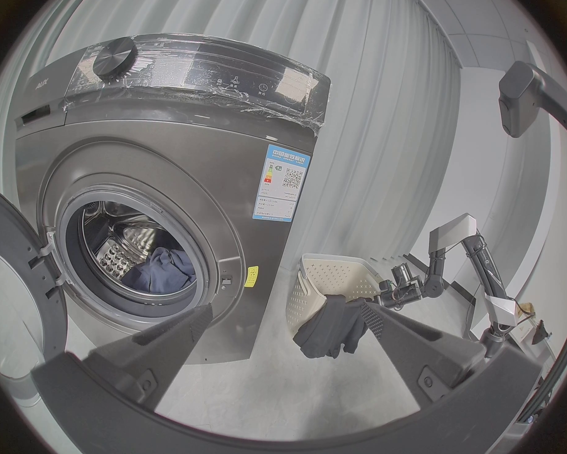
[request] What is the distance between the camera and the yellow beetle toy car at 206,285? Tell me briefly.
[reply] No yellow beetle toy car in view, so I can't say.
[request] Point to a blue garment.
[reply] 160,270
